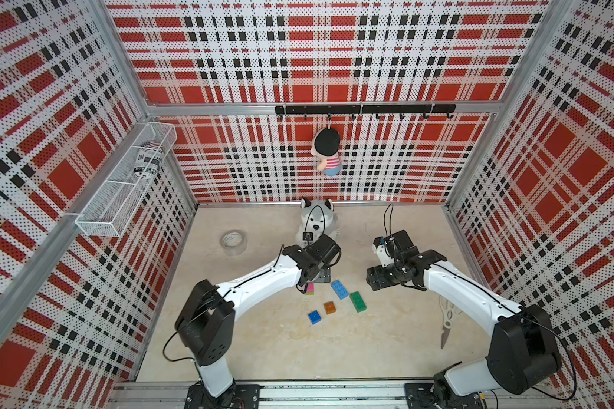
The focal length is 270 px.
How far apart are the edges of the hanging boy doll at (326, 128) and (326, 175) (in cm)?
16.9
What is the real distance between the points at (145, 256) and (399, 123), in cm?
101.1
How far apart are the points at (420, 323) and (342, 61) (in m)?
0.857
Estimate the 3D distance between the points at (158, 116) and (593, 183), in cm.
125.8
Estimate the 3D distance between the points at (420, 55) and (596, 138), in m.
0.490
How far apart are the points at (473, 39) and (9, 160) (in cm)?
114.9
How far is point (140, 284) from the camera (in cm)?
89.9
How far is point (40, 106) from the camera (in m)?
0.576
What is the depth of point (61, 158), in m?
0.622
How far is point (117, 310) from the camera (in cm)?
79.3
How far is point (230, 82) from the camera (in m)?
0.864
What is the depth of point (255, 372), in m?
0.807
